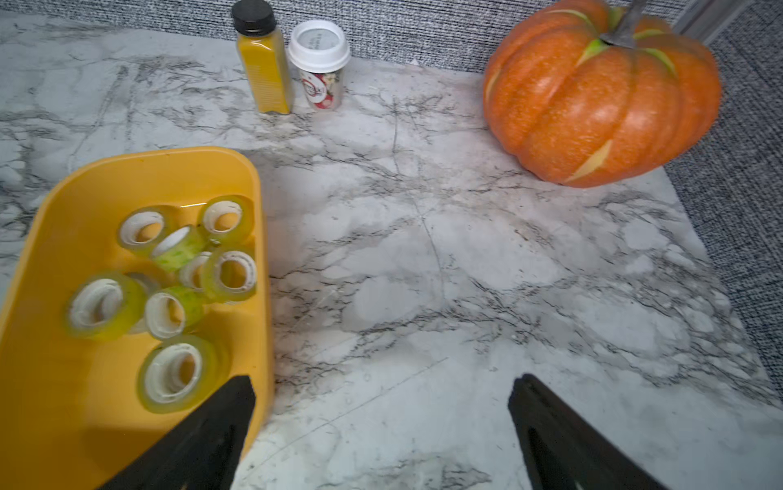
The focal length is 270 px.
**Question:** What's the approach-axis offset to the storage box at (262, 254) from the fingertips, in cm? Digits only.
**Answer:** 12.4

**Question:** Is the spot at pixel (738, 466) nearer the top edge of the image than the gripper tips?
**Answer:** no

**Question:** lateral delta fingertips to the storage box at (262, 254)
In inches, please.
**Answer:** left 3.8

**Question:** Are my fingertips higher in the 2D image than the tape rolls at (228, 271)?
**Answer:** no

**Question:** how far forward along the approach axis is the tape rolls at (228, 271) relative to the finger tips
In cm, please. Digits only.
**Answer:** 15.2

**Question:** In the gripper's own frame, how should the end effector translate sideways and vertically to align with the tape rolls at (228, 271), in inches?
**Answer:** left 5.7; down 2.0

